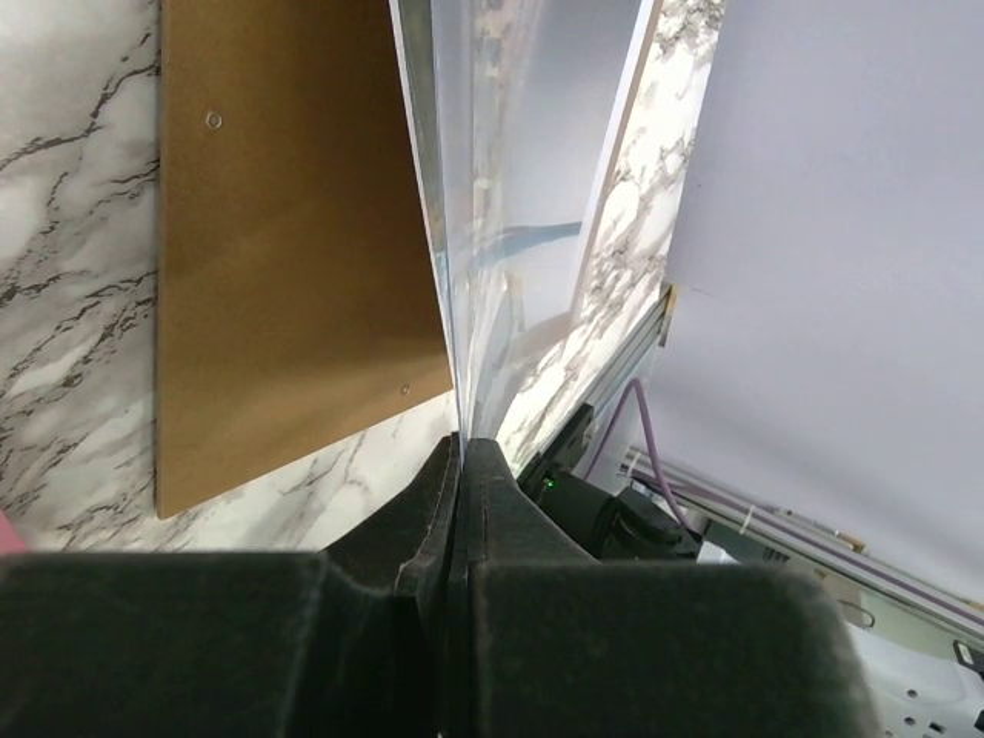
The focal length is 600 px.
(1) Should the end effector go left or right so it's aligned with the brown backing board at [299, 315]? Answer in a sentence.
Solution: Aligning the TCP with the brown backing board requires a shift to the left.
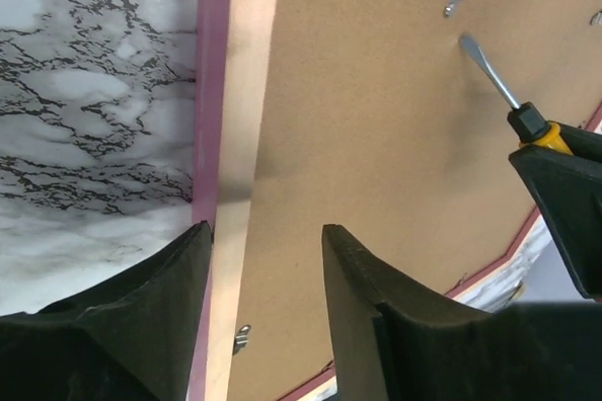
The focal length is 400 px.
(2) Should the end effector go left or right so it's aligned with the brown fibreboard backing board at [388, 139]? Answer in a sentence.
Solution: Aligning the TCP with the brown fibreboard backing board requires a shift to the right.
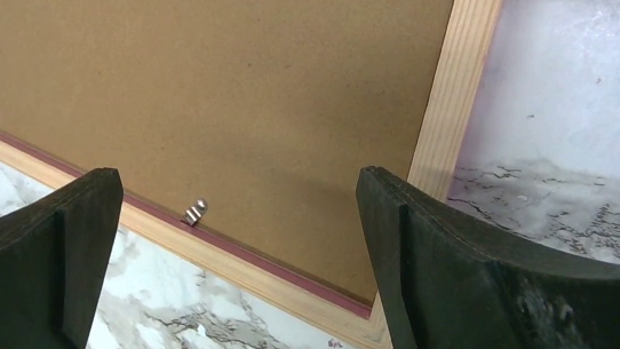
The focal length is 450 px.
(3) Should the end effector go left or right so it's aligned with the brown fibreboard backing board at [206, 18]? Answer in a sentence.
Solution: Aligning the TCP with the brown fibreboard backing board requires a shift to the left.
